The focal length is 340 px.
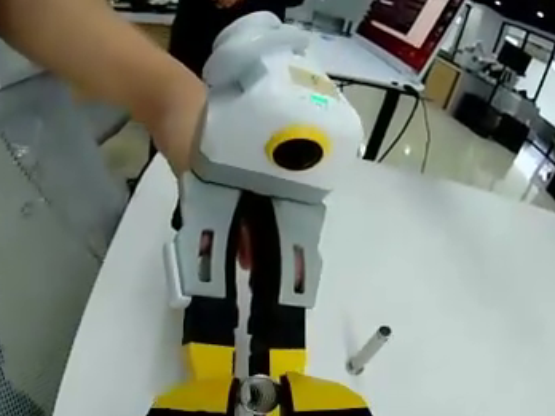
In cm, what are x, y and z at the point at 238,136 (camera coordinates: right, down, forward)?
(-1.6, -3.0, 13.8)

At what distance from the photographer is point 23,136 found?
22.2cm

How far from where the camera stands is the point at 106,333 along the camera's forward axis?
230mm

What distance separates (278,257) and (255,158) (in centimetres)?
5.5

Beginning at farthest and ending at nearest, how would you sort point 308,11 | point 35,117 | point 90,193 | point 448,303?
point 308,11
point 448,303
point 90,193
point 35,117

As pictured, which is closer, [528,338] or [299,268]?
[299,268]

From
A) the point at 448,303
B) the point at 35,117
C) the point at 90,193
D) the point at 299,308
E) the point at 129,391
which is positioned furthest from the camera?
the point at 448,303

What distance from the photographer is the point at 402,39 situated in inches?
22.49

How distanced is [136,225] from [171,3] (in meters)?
2.27

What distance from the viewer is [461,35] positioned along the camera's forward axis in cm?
436.8

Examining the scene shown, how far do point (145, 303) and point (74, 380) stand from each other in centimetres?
9.3

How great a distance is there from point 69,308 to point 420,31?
67.4cm

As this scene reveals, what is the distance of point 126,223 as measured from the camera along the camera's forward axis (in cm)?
33.5

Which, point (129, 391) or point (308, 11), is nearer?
point (129, 391)

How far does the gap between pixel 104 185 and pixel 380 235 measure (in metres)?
0.33

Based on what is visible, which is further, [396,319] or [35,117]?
[396,319]

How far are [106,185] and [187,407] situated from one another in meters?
0.31

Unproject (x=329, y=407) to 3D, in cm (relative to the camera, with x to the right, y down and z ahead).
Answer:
(1.5, 5.3, 7.8)

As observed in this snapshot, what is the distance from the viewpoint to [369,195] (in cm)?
49.2

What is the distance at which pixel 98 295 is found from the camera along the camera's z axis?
25.5 cm

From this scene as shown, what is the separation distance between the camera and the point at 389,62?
0.59m

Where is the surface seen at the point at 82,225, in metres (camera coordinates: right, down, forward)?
(-0.189, 0.015, 0.290)

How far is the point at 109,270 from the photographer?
0.28 metres
